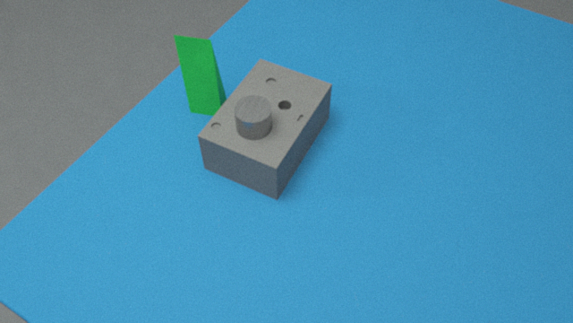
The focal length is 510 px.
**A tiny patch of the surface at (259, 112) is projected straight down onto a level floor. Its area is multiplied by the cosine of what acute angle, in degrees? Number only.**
0

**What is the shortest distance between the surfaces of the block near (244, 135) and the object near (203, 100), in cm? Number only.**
3

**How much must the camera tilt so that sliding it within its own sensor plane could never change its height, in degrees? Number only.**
37

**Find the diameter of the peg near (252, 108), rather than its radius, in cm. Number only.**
5

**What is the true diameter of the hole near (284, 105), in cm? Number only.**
2

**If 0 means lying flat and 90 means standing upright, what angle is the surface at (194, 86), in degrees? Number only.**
90

